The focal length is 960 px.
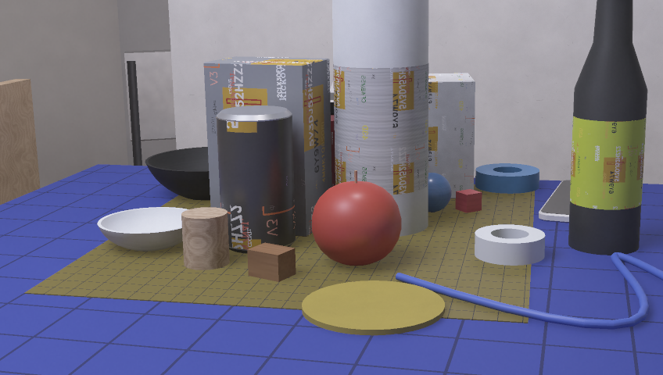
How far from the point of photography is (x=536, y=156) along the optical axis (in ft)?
4.497

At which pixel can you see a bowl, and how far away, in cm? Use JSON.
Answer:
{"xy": [141, 224], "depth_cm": 89.8}

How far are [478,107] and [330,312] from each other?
0.756 meters

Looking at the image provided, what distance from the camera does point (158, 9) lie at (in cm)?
462.1

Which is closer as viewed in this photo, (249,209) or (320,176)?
(249,209)

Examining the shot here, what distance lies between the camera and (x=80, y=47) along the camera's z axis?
4.587m

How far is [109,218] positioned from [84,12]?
3930 millimetres

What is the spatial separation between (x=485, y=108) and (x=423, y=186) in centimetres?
51.6

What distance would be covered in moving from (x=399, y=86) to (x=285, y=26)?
60.5 cm

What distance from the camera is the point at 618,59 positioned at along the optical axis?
0.786 m

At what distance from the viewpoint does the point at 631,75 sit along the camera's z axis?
0.787 metres

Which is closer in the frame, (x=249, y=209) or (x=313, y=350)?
(x=313, y=350)

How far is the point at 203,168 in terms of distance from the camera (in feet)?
3.641

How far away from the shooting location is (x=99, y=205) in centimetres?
102.4

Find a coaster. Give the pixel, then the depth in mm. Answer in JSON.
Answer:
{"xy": [373, 308], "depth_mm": 686}

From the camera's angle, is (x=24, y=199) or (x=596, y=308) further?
(x=24, y=199)

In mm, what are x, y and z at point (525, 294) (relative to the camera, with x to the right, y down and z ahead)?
(146, 80, 720)

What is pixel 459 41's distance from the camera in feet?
4.468

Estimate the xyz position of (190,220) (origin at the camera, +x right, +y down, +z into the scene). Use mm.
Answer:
(-116, 27, 786)
